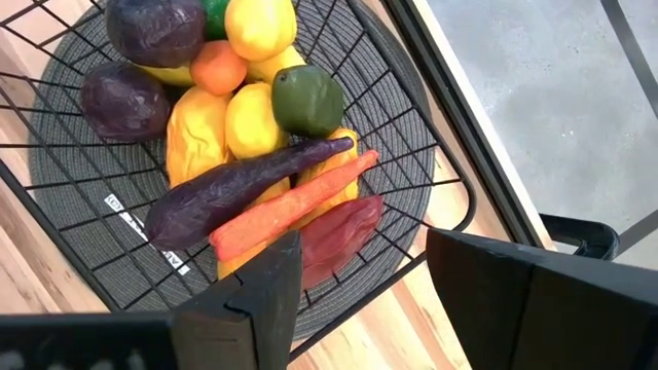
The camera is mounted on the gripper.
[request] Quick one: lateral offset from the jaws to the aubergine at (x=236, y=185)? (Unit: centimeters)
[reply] The horizontal offset in the image from the tool tip to the aubergine at (x=236, y=185) is 8.0 centimeters to the left.
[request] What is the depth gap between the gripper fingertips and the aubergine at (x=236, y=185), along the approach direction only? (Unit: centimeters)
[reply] The approach depth from the fingertips to the aubergine at (x=236, y=185) is about 12.5 centimeters.
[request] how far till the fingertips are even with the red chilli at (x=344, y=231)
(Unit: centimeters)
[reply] The fingertips would draw level with the red chilli at (x=344, y=231) after a forward move of 13.5 centimeters.
